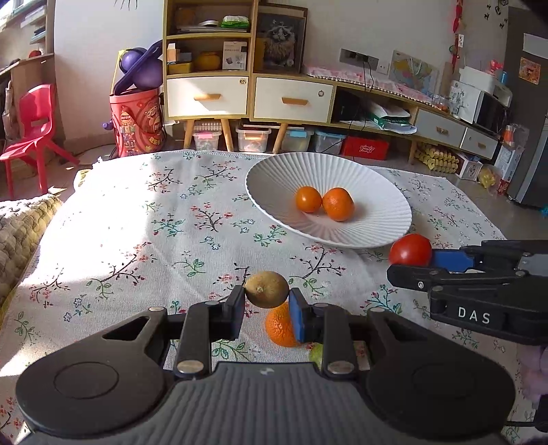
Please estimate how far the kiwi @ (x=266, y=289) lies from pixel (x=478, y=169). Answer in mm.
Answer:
Roughly 2034 mm.
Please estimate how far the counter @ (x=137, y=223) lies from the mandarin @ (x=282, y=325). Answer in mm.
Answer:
Roughly 205 mm.
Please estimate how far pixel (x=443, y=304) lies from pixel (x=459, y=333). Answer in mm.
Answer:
Roughly 149 mm.
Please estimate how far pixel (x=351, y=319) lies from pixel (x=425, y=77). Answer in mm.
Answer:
Roughly 1829 mm.
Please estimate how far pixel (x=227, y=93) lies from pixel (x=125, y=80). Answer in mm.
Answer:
Roughly 474 mm.
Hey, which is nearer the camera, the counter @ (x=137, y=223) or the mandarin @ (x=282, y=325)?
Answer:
The mandarin.
